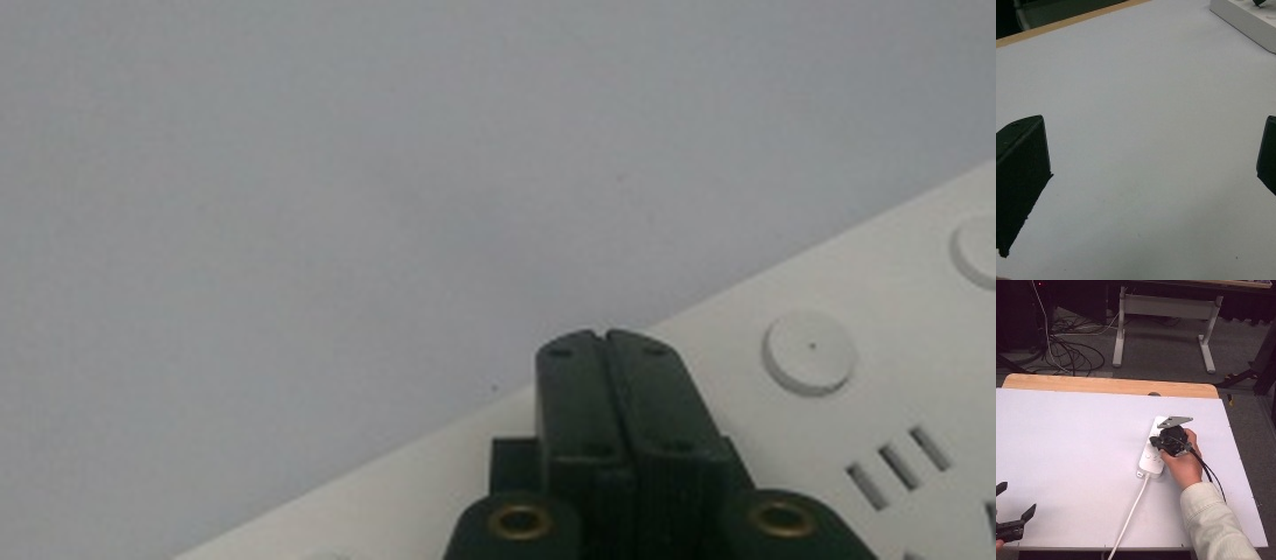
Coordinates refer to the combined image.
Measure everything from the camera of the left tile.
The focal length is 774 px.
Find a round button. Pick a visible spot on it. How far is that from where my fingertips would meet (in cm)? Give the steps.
Where the fingertips would meet: at (577, 391), depth: about 11.2 cm
Round button: at (810, 352), depth: about 12.3 cm
Forward = object depth - fingertip depth = 12.3 - 11.2 = 1.1 cm
Right of the fingertips: about 3.8 cm
Down from the fingertips: about -0.6 cm
Distance = sqrt(forward^2 + right^2 + down^2) = sqrt(1.1^2 + 3.8^2 + (-0.6)^2) = 4.0 cm
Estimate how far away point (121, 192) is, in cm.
17.6
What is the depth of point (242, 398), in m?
0.153
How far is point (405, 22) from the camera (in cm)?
20.5
